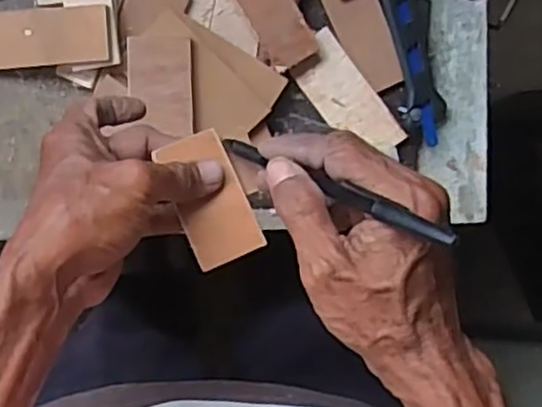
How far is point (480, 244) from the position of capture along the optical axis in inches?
49.40

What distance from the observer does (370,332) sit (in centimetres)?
32.9

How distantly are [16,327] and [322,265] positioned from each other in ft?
0.458

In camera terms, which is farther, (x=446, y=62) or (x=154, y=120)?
(x=446, y=62)

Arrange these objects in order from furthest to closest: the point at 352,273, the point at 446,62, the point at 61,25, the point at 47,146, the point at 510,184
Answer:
1. the point at 510,184
2. the point at 446,62
3. the point at 61,25
4. the point at 47,146
5. the point at 352,273

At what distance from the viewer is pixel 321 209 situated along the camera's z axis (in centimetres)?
33.3

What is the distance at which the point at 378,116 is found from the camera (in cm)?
58.0

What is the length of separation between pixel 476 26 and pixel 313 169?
1.039 ft

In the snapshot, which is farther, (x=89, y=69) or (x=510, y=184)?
(x=510, y=184)

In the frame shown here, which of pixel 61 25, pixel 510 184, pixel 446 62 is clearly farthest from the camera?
pixel 510 184

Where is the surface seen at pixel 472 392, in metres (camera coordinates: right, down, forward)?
(0.090, 0.084, 0.329)

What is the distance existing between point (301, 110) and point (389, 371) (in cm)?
28.8

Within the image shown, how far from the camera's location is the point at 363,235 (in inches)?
12.99

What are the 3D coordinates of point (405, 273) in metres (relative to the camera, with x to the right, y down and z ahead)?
(0.059, 0.030, 0.318)

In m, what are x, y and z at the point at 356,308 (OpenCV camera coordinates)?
(0.038, 0.047, 0.327)

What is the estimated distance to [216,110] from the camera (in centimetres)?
55.0

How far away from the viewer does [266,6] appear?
54.7 cm

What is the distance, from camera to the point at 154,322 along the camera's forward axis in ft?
2.361

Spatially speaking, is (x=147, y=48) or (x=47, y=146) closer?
(x=47, y=146)

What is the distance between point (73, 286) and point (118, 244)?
0.029 m

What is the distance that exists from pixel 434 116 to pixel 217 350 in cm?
32.8

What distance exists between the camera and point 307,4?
0.569 meters

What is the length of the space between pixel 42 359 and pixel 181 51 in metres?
0.284
